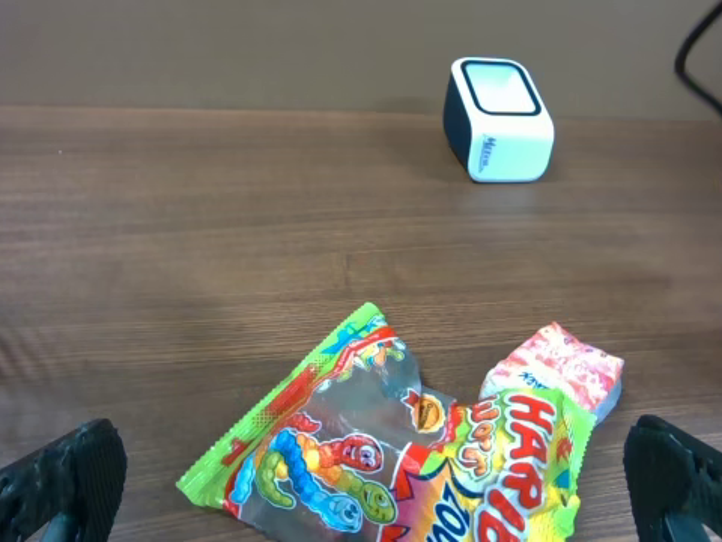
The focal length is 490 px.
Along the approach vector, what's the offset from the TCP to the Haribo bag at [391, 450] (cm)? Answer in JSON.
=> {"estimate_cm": 7.8}
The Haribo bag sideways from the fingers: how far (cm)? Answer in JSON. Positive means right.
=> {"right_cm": 0.6}
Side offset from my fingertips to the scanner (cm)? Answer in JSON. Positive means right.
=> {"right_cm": 11.7}
